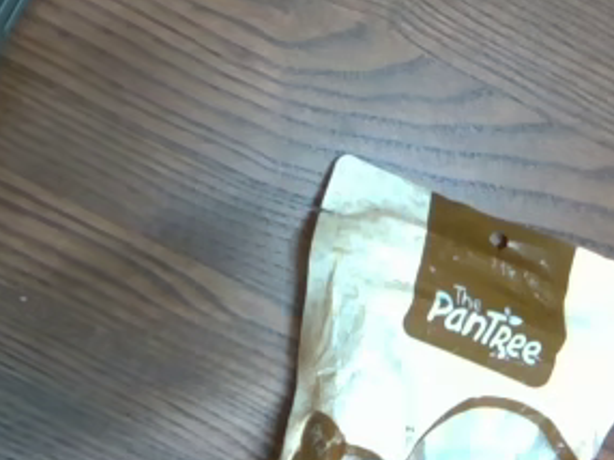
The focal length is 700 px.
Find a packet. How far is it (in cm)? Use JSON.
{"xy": [481, 325], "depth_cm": 27.7}
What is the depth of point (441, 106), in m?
0.30
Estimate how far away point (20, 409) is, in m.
0.28
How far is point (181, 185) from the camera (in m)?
0.29
